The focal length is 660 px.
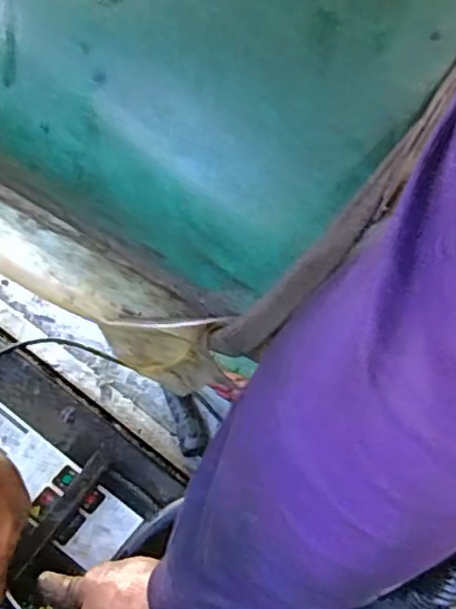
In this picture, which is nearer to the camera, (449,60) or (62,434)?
(449,60)

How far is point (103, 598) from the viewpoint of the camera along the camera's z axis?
35.7 centimetres

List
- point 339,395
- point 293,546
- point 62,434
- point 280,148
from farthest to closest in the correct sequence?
point 62,434, point 280,148, point 293,546, point 339,395

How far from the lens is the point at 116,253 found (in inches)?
13.16

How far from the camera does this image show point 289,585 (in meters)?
0.241

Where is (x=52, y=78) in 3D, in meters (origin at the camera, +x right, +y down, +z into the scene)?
(-0.067, -0.083, 0.274)

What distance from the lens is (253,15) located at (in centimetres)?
26.6

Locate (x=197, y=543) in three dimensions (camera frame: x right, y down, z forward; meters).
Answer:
(-0.013, 0.105, 0.276)

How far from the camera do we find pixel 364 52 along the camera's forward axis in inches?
10.31

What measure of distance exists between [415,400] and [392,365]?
0.039 ft

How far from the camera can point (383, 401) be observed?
0.181m

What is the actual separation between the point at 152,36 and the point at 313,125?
6.8 cm

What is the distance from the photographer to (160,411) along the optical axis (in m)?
0.565

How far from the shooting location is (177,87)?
25.9cm

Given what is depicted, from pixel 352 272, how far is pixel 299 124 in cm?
7.0

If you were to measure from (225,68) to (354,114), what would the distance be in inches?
1.95

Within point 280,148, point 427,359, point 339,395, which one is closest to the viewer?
point 427,359

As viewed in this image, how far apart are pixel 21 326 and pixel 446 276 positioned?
0.503 meters

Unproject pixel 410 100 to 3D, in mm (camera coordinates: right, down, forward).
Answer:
(67, -72, 260)

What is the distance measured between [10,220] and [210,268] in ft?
0.379

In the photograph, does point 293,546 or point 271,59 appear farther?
point 271,59

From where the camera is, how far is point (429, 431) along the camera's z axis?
0.558 ft

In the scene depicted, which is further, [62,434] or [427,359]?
[62,434]
